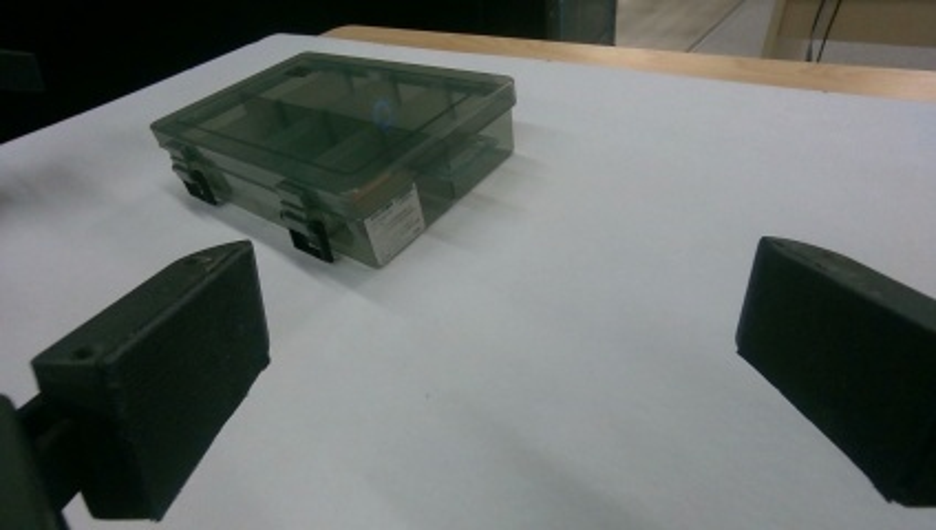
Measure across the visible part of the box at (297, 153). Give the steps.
Physical size ≈ 20.9 cm
Opposite edges: (154, 136), (483, 176)
Apparent size = √((483 - 154)² + (176 - 136)²) = 331 px
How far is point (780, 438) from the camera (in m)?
0.15
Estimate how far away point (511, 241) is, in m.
0.24
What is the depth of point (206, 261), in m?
0.08
